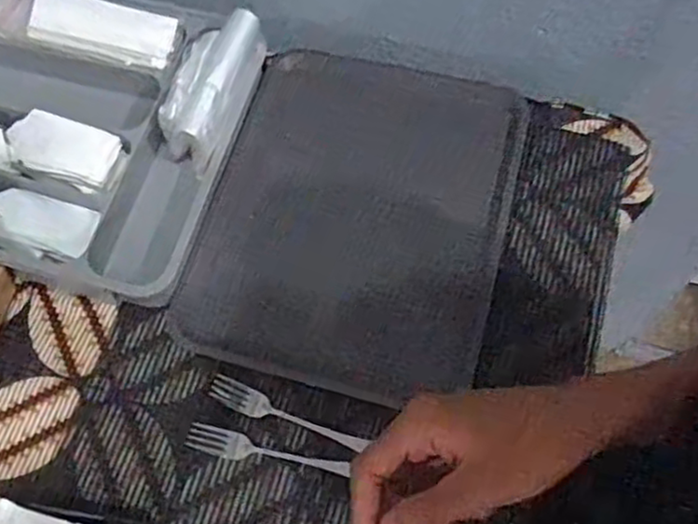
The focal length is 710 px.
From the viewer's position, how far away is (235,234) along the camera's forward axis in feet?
2.249

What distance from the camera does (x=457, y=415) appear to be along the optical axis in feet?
1.231

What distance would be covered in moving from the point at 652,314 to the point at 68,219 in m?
1.003

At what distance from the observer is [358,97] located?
74.1 cm

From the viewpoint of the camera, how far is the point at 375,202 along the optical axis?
0.710 m

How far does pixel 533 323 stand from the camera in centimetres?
67.5

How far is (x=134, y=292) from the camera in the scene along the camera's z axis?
63.6 cm

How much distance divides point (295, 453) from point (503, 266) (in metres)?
0.265

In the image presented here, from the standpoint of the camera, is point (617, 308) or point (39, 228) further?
point (617, 308)

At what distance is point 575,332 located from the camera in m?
0.667

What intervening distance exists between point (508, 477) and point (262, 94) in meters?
0.485

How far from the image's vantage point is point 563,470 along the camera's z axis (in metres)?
0.360

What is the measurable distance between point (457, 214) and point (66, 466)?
432mm

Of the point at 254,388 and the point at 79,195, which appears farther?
the point at 79,195

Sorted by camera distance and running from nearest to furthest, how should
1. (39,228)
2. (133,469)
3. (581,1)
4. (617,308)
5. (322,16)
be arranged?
1. (133,469)
2. (39,228)
3. (581,1)
4. (322,16)
5. (617,308)

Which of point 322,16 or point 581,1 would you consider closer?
point 581,1

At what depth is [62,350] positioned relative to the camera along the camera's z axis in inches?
25.75

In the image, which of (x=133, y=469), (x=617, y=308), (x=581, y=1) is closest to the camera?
(x=133, y=469)

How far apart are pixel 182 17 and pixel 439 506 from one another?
0.585 meters

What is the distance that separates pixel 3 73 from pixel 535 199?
1.911 feet

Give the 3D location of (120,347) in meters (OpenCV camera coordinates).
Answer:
(-0.215, 0.080, 0.652)

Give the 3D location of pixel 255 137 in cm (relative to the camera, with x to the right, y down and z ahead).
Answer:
(-9.3, -12.3, 69.7)

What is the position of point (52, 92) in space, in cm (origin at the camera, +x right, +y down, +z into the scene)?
(-33.1, -18.9, 77.1)
